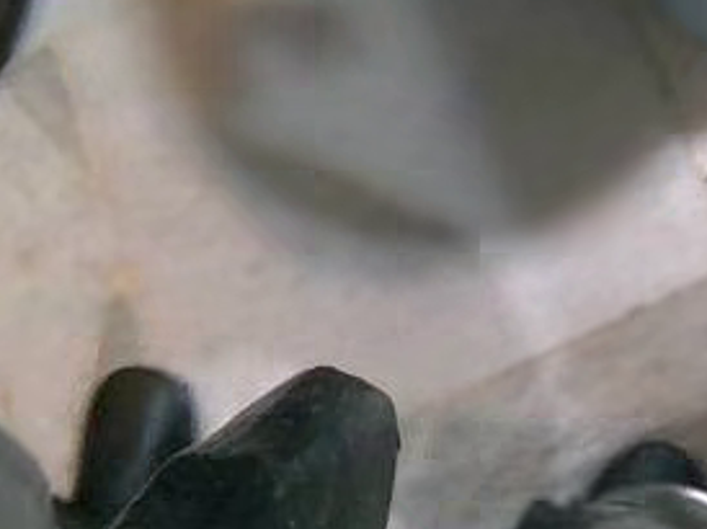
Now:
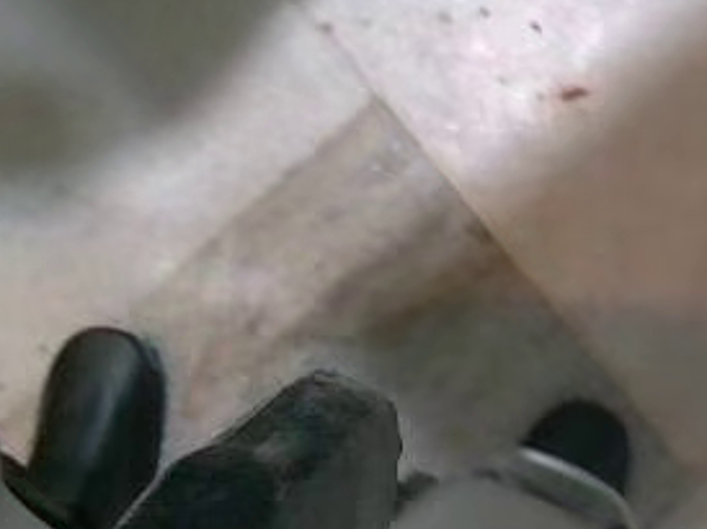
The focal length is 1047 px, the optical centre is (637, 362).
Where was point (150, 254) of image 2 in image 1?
[479, 351]
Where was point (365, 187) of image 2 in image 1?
[702, 346]
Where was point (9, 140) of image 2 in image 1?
[378, 203]
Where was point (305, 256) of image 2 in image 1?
[626, 398]
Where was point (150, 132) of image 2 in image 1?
[512, 233]
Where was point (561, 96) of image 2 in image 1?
out of view
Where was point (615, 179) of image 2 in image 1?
out of view
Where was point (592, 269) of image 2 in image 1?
out of view
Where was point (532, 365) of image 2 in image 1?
out of view
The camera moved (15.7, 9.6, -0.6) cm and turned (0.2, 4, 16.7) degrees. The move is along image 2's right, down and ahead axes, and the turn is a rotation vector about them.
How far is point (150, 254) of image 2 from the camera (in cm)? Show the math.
Same point in image 1: (479, 351)
Lens distortion: small
Corrected for the turn = (479, 351) rotated by (-0.2, -4, -16.7) degrees = (408, 412)
Shift in x = 408 - 150 = 258 px
Pixels from centre = 408 - 637 = -229 px
Depth = (focal length · move right - pixels from centre · move ahead) / shift = (1047 · 15.7 - (-229) · (-0.6)) / 258 = (16437.9 - 137.4) / 258 = 16300.5 / 258 = 63.2 cm
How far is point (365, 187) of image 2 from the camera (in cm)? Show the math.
Same point in image 1: (702, 346)
Lens distortion: small
Corrected for the turn = (702, 346) rotated by (-0.2, -4, -16.7) degrees = (623, 342)
Shift in x = 623 - 365 = 258 px
Pixels from centre = 623 - 637 = -14 px
Depth = (focal length · move right - pixels from centre · move ahead) / shift = (1047 · 15.7 - (-14) · (-0.6)) / 258 = (16437.9 - 8.4) / 258 = 16429.5 / 258 = 63.7 cm
